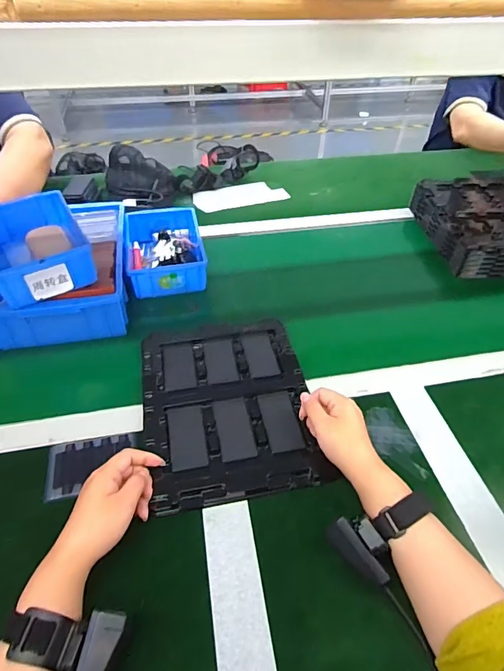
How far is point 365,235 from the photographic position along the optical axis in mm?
982

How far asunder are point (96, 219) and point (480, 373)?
0.695 meters

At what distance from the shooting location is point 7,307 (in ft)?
1.895

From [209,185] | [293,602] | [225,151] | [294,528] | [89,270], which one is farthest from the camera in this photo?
[225,151]

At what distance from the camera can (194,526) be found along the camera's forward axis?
45.8 centimetres

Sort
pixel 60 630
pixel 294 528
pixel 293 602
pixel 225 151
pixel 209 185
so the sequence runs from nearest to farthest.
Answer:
pixel 60 630 < pixel 293 602 < pixel 294 528 < pixel 209 185 < pixel 225 151

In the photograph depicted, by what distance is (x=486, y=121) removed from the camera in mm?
1019

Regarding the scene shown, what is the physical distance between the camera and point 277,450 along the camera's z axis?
0.515 m

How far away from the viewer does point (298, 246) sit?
3.076 feet

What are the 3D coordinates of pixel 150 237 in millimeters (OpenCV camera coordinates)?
(-204, -196, 858)

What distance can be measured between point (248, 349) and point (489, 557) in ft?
1.254

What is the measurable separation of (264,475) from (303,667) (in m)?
0.180

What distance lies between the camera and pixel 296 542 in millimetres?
444

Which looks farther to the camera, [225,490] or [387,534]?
[225,490]

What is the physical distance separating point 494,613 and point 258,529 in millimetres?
219

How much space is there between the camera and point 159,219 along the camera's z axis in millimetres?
844

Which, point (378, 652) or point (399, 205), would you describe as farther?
point (399, 205)

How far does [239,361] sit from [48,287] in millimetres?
280

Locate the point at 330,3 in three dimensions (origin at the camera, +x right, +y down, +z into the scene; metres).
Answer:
(0.057, -0.241, 0.311)

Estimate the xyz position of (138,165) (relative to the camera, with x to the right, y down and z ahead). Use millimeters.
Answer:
(-252, -376, 948)

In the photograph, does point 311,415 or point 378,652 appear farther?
point 311,415

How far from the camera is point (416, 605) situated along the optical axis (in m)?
0.388

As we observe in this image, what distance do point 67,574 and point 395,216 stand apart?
92.4cm
